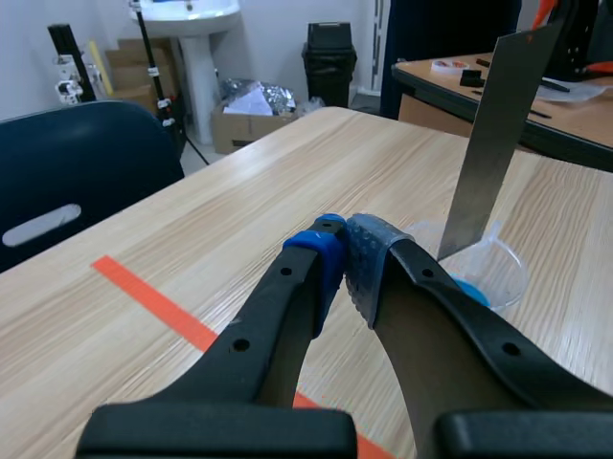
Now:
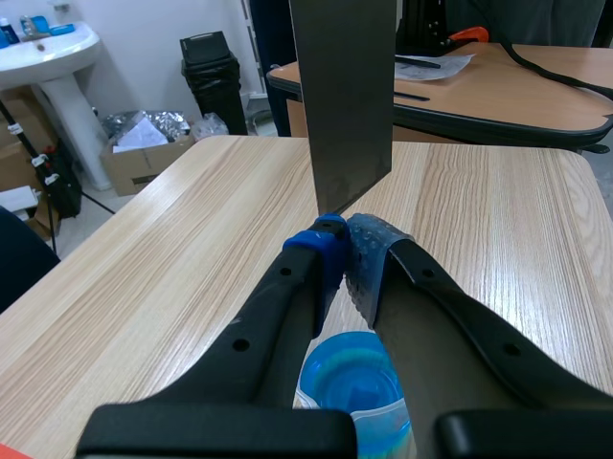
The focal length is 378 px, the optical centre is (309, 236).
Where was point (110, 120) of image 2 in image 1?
[228, 83]
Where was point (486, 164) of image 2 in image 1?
[595, 186]
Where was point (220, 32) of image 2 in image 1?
[348, 24]
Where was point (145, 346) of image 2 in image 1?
[256, 248]
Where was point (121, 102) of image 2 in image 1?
[241, 70]
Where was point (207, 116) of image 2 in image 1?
[313, 99]
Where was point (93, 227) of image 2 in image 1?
[188, 173]
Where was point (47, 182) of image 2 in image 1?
[164, 124]
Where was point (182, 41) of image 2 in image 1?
[310, 25]
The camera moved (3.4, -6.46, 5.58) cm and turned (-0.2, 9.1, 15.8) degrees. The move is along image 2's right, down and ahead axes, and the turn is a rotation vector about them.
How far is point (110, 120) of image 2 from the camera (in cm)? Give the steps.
Match in image 1: (228, 83)
Lens distortion: small
Without the rotation = (228, 83) rotated by (0.2, -9.1, -15.8) degrees = (121, 111)
Parallax in x = 121 - 110 = 11 px
Pixels from centre = 121 - 309 = -188 px
Depth = (focal length * move right - pixels from centre * move ahead) / parallax = (378 * 3.4 - (-188) * 5.58) / 11 = (1285.2 - (-1049.04)) / 11 = 2334.24 / 11 = 212.2 cm
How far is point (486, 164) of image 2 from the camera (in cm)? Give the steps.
Match in image 1: (595, 186)
Lens distortion: small
Without the rotation = (595, 186) rotated by (0.2, -9.1, -15.8) degrees = (489, 128)
Parallax in y = 128 - 164 = -36 px
Pixels from centre = 128 - 236 = -108 px
Depth = (focal length * move down - pixels from centre * move ahead) / parallax = (378 * (-6.46) - (-108) * 5.58) / (-36) = (-2441.88 - (-602.64)) / (-36) = -1839.24 / (-36) = 51.1 cm
